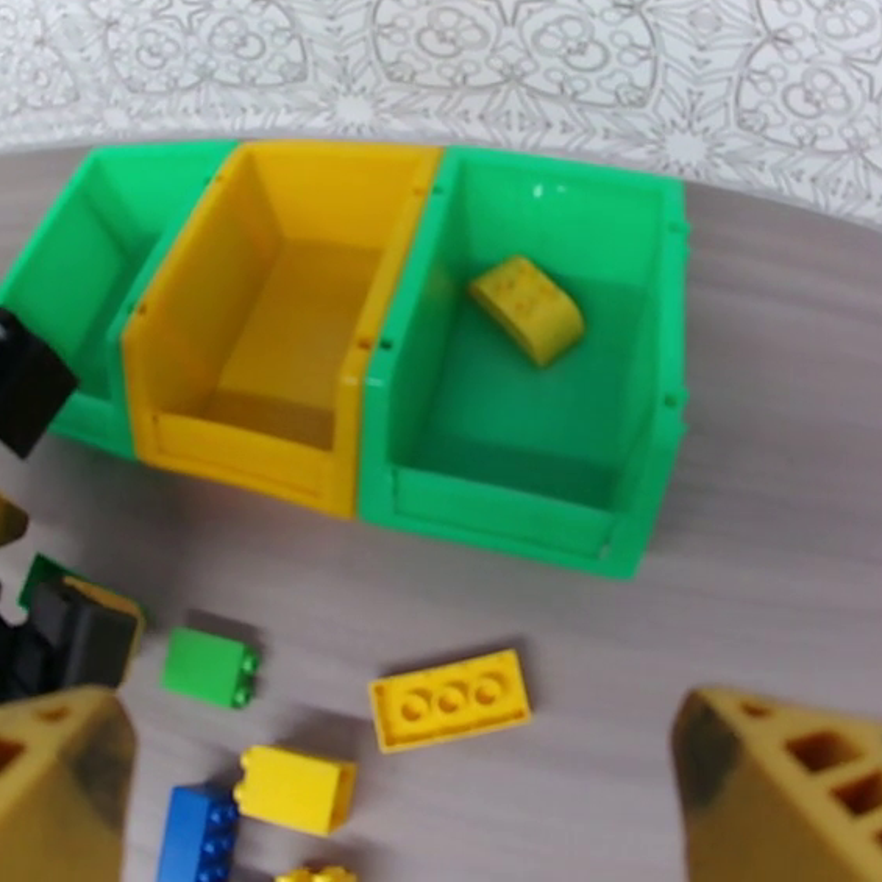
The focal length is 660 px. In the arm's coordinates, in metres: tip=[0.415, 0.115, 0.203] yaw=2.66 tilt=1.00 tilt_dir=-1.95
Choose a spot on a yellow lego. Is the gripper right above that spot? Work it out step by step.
Yellow lego: pixel (464, 698)
Going straight down, the gripper lands at: (488, 740)
Error right in the image ≈ -0.008 m
Error up in the image ≈ 0.018 m
Image right, in the arm's axes = (cos(yaw), sin(yaw)) = (cos(2.66), sin(2.66)) = (-0.886, 0.463)
Image up, in the arm's axes = (-sin(yaw), cos(yaw)) = (-0.463, -0.886)
Move = error right × image right + error up × image up = -0.008 × (-0.886, 0.463) + 0.018 × (-0.463, -0.886) = (-0.001, -0.020) m
New position = tip + move = (0.415, 0.115) + (-0.001, -0.020) = (0.414, 0.095) m
Length of the move = √((-0.001)² + (-0.020)²) = 0.02002 m
Lined up (within 0.02 m)? 0.02002 ≥ 0.02, so no
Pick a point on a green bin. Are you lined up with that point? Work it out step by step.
Green bin: pixel (495, 451)
Going straight down, the gripper lands at: (488, 740)
Error right in the image ≈ 0.009 m
Error up in the image ≈ 0.136 m
Image right, in the arm's axes = (cos(yaw), sin(yaw)) = (cos(2.66), sin(2.66)) = (-0.886, 0.463)
Image up, in the arm's axes = (-sin(yaw), cos(yaw)) = (-0.463, -0.886)
Move = error right × image right + error up × image up = 0.009 × (-0.886, 0.463) + 0.136 × (-0.463, -0.886) = (-0.071, -0.116) m
New position = tip + move = (0.415, 0.115) + (-0.071, -0.116) = (0.344, -0.001) m
Length of the move = √((-0.071)² + (-0.116)²) = 0.136 m
Lined up (within 0.02 m)? 0.136 ≥ 0.02, so no
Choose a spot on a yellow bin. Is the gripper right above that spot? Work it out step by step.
Yellow bin: pixel (252, 330)
Going straight down, the gripper lands at: (488, 740)
Error right in the image ≈ -0.123 m
Error up in the image ≈ 0.220 m
Image right, in the arm's axes = (cos(yaw), sin(yaw)) = (cos(2.66), sin(2.66)) = (-0.886, 0.463)
Image up, in the arm's axes = (-sin(yaw), cos(yaw)) = (-0.463, -0.886)
Move = error right × image right + error up × image up = -0.123 × (-0.886, 0.463) + 0.220 × (-0.463, -0.886) = (0.007, -0.252) m
New position = tip + move = (0.415, 0.115) + (0.007, -0.252) = (0.422, -0.137) m
Length of the move = √(0.007² + (-0.252)²) = 0.252 m
Lined up (within 0.02 m)? 0.252 ≥ 0.02, so no
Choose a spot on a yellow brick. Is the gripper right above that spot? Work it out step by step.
Yellow brick: pixel (517, 294)
Going straight down, the gripper lands at: (488, 740)
Error right in the image ≈ 0.027 m
Error up in the image ≈ 0.212 m
Image right, in the arm's axes = (cos(yaw), sin(yaw)) = (cos(2.66), sin(2.66)) = (-0.886, 0.463)
Image up, in the arm's axes = (-sin(yaw), cos(yaw)) = (-0.463, -0.886)
Move = error right × image right + error up × image up = 0.027 × (-0.886, 0.463) + 0.212 × (-0.463, -0.886) = (-0.122, -0.175) m
New position = tip + move = (0.415, 0.115) + (-0.122, -0.175) = (0.293, -0.060) m
Length of the move = √((-0.122)² + (-0.175)²) = 0.213 m
Lined up (within 0.02 m)? 0.213 ≥ 0.02, so no
